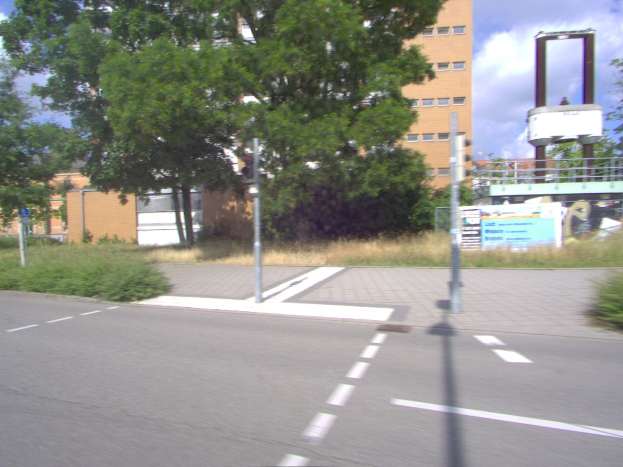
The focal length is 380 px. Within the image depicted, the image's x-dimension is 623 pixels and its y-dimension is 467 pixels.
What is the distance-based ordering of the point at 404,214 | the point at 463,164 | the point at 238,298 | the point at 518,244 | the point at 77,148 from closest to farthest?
the point at 463,164 < the point at 238,298 < the point at 518,244 < the point at 77,148 < the point at 404,214

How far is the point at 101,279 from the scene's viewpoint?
9.33 meters

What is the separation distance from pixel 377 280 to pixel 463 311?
3762 millimetres

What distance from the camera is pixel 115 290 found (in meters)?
8.89

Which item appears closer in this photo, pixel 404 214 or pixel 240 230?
pixel 404 214

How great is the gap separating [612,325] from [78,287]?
10994mm

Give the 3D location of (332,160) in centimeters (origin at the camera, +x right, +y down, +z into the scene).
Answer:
(85, -286, 1570)

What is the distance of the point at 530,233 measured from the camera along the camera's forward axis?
14.3 metres

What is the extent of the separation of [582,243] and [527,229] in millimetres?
1903

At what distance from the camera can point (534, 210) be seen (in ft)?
46.9

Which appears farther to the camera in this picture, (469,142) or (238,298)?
(238,298)

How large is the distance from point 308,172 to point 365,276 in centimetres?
521

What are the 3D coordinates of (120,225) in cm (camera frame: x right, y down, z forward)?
(-1616, -69, 3160)

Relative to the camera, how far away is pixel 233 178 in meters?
15.1

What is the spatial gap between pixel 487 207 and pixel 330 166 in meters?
6.11

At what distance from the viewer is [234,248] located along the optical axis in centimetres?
1835

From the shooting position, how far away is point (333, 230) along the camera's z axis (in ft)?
85.8

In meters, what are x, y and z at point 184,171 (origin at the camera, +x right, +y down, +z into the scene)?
(-4.95, -2.32, 14.70)

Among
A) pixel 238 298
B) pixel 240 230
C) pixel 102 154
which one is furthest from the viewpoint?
pixel 240 230

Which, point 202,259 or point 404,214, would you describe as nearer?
point 202,259

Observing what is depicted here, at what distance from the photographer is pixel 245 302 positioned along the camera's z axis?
8.42 metres

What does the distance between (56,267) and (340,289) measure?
7.59 meters

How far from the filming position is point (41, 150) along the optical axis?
40.1ft
